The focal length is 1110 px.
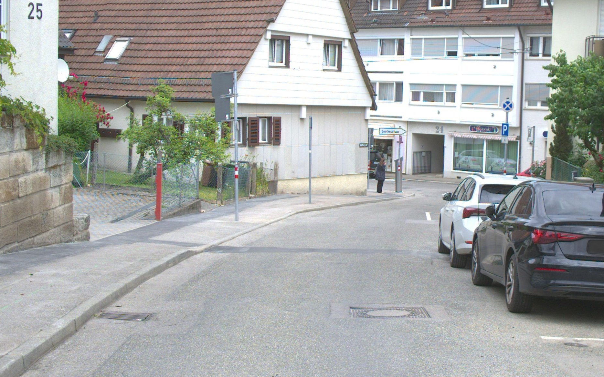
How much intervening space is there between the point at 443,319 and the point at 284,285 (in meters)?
3.33

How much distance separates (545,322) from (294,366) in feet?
12.2

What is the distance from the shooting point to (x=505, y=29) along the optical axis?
63.6 m

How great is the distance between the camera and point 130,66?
4336cm

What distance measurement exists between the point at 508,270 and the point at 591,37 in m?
25.2

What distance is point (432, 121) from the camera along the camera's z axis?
68.2 m

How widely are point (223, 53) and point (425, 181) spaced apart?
83.3 ft

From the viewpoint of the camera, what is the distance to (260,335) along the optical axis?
32.6 ft

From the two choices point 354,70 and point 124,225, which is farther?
point 354,70

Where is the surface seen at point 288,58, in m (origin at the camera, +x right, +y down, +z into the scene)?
(-0.51, -4.87, 41.89)

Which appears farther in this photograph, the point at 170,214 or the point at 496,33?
the point at 496,33

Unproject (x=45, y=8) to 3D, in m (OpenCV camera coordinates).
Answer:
(-3.98, -2.78, 17.19)

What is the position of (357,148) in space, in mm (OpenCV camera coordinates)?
(2298, -1634, 45612)

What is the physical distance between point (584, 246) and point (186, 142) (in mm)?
26691

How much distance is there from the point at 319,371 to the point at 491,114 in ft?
189

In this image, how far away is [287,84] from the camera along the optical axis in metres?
41.5

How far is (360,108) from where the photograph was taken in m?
45.7

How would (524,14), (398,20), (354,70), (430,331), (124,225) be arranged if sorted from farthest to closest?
(398,20)
(524,14)
(354,70)
(124,225)
(430,331)

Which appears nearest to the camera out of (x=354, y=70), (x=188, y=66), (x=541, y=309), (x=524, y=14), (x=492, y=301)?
(x=541, y=309)

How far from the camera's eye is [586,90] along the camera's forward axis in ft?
101

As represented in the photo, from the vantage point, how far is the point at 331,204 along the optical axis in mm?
37056

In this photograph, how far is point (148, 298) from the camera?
41.8 ft

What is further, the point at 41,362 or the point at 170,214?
the point at 170,214
